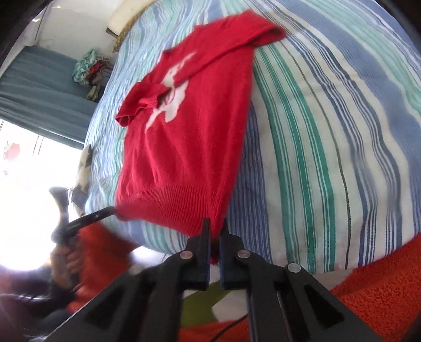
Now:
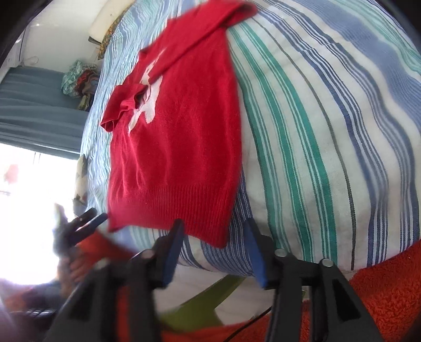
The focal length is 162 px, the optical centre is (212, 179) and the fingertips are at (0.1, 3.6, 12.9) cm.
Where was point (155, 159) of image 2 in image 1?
[171, 159]
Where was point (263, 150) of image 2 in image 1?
[282, 165]
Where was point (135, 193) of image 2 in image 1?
[149, 189]
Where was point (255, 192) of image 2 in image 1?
[272, 199]
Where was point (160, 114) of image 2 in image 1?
[181, 116]
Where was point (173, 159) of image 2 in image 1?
[188, 161]
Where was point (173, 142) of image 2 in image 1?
[190, 144]
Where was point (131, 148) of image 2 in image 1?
[146, 145]
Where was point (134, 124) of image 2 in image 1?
[151, 122]
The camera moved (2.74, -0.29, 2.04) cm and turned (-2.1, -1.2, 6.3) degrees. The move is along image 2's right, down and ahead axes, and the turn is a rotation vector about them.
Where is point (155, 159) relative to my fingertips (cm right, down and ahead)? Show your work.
Match in image 1: (171, 159)
Lens distortion: too large to triangulate
Depth ~ 18.8 cm
Right of the camera ~ -7.0 cm
Down from the camera ~ -2.4 cm
From the fingertips = (right, down, depth) - fingertips = (-7.0, -2.4, 18.8) - (0.1, 3.6, 12.9) = (-7.1, -6.0, 5.9) cm
Is that point where the fingertips would close? no
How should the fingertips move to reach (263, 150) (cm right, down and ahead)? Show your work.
Match in image 1: (282, 165)
Lens distortion: too large to triangulate
Depth ~ 11.4 cm
Right of the camera = (x - centre x) * depth / focal length = (263 - 212) * 11.4 / 162 = 3.6 cm
Down from the camera = (y - centre y) * depth / focal length = (150 - 179) * 11.4 / 162 = -2.0 cm
From the fingertips = (right, down, depth) - fingertips = (3.6, -2.0, 11.4) - (0.1, 3.6, 12.9) = (3.5, -5.6, -1.5) cm
Is that point where the fingertips would close? no
